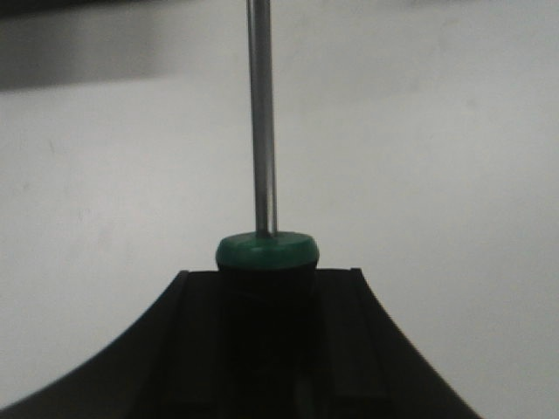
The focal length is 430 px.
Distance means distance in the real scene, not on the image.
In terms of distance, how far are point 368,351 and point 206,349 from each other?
28mm

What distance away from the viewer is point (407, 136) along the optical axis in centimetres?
38.6

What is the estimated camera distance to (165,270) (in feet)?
1.151

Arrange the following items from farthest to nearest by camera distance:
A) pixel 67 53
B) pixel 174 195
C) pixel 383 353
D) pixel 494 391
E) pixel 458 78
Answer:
pixel 67 53, pixel 458 78, pixel 174 195, pixel 494 391, pixel 383 353

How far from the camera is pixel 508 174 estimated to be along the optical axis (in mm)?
366

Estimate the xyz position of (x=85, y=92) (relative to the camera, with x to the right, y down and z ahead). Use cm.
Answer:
(-18.2, -9.6, 42.7)

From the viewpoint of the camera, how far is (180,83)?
0.425m

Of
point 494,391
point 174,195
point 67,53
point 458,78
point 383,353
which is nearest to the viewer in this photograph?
point 383,353

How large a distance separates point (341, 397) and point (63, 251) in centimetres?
35.2

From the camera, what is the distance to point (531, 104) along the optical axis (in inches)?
15.45

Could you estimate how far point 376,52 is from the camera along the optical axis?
0.425 m

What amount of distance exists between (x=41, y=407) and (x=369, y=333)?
2.09 inches

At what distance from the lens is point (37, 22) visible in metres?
0.464

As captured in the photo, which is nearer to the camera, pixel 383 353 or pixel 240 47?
pixel 383 353

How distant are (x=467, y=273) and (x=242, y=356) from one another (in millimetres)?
299

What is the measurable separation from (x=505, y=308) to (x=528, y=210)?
0.278 feet

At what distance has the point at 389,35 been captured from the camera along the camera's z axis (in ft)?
1.420

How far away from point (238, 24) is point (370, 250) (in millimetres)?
269

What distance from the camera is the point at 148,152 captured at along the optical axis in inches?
15.60

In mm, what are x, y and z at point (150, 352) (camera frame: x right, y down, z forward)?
(-19, 26, 71)

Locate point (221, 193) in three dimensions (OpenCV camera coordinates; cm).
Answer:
(-4.2, 0.3, 37.6)

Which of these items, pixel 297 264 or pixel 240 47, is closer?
pixel 297 264

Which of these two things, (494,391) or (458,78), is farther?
(458,78)
